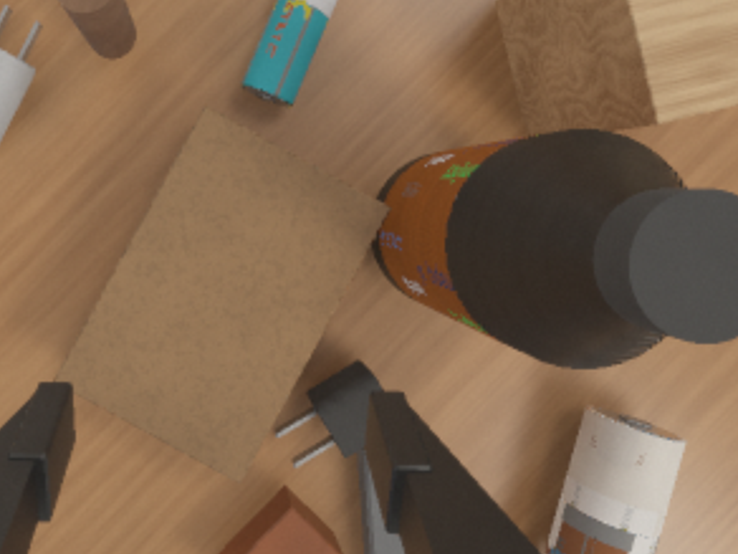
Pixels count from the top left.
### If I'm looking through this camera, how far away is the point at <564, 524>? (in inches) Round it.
12

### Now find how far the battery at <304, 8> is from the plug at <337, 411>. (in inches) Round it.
6

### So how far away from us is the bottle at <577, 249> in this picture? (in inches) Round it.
7

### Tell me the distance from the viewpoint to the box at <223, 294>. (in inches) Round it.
10

